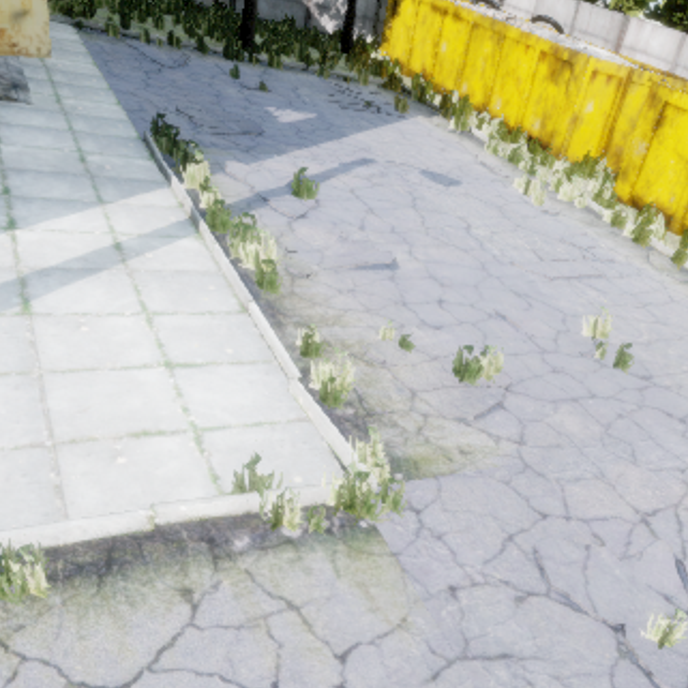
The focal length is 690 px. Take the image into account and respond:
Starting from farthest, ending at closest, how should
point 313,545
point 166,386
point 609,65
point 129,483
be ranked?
point 609,65
point 166,386
point 129,483
point 313,545

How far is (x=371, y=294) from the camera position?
8.88 meters

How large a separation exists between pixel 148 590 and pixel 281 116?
13470mm

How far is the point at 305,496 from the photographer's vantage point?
5179mm

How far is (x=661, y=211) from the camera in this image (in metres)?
15.2

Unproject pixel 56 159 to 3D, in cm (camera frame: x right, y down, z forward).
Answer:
(-382, -244, 1097)

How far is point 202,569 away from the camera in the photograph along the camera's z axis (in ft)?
15.0

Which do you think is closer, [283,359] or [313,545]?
[313,545]

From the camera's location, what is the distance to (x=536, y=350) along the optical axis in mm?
8306

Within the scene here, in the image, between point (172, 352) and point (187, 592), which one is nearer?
point (187, 592)

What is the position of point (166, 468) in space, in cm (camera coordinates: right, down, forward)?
(-129, 97, 542)

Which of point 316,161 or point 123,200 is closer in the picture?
point 123,200

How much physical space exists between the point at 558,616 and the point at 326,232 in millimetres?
6966

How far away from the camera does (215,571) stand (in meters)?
4.57

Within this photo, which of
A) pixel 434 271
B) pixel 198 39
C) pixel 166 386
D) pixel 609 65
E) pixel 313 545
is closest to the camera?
pixel 313 545

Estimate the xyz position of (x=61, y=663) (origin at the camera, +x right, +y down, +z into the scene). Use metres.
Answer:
(-1.50, 1.76, 3.88)

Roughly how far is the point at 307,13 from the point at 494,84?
1177cm

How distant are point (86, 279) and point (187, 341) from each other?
151 centimetres

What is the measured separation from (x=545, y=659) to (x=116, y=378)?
4273 mm

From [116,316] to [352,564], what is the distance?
3830 mm

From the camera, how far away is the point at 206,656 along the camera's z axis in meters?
3.99

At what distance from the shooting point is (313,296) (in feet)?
28.0

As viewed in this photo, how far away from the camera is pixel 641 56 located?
2476 cm
